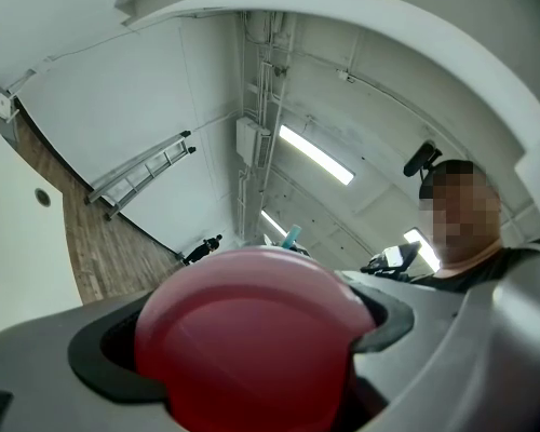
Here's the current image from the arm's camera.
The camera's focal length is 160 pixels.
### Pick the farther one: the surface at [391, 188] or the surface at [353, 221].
the surface at [353, 221]

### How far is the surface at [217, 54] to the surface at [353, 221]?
about 3.75 m

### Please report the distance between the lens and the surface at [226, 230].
about 6.00 m

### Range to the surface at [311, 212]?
about 4.03 m

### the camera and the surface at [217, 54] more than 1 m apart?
yes

